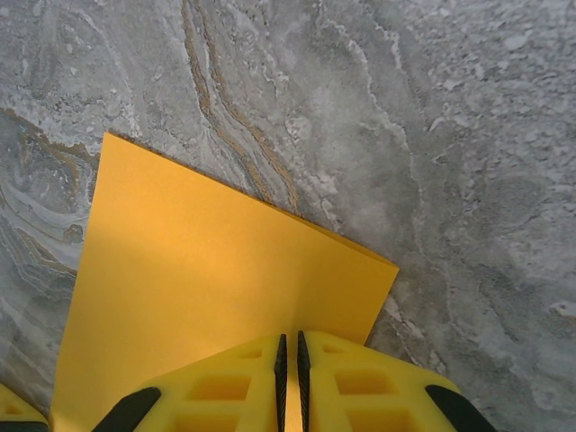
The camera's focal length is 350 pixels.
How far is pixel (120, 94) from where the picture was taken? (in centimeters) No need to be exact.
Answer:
11 centimeters
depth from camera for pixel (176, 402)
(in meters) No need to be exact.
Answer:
0.06 meters
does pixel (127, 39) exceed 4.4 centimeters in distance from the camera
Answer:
Yes
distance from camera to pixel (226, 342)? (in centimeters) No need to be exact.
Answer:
10 centimeters
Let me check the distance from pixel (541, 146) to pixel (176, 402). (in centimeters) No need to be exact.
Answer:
9 centimeters
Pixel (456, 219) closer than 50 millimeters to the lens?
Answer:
No
